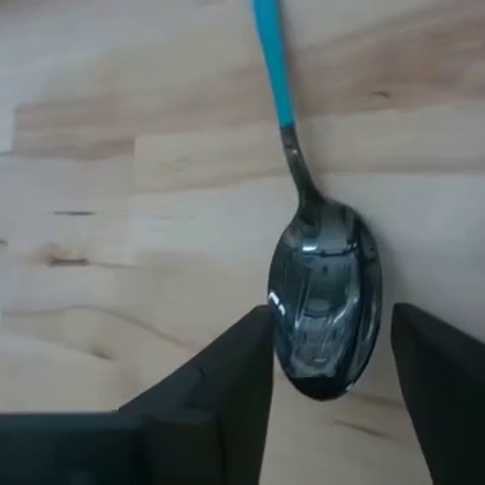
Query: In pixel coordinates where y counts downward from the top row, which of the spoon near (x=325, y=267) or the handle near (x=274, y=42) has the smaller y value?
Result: The handle
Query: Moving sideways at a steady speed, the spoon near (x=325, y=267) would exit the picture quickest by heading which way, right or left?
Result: Right
